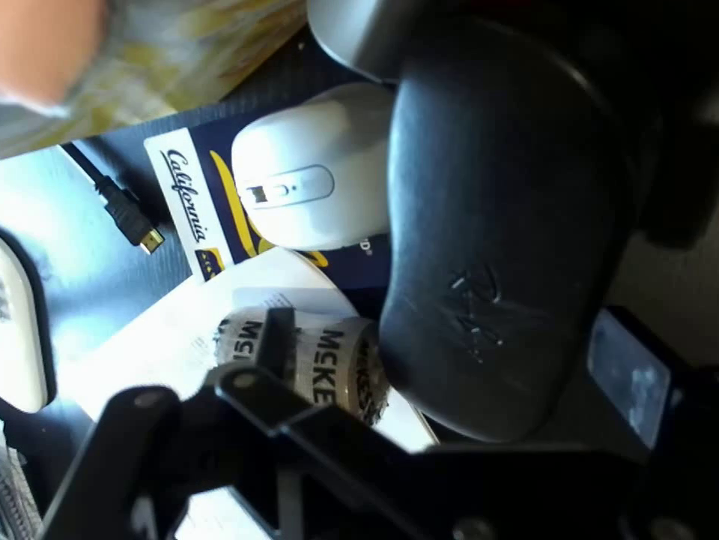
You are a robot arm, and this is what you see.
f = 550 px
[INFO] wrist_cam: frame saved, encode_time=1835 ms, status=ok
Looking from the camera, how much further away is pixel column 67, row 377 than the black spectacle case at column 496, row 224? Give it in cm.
roughly 28.0 centimetres

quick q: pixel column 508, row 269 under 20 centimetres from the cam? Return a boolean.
true

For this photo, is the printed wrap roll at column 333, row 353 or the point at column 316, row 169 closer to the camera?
the point at column 316, row 169

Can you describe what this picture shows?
A black gripper reaches over a cluttered dark surface holding a black glasses case, a white computer mouse, a printed roll, a cable and a blue and yellow card marked California.

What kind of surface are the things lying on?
They are lying on a dark, slightly shiny surface that looks like a tabletop.

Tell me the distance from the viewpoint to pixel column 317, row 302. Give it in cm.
roughly 27.7 centimetres

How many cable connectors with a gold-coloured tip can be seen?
There is one cable connector with a gold-coloured tip.

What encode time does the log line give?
The log line gives an encode time of 1835 ms.

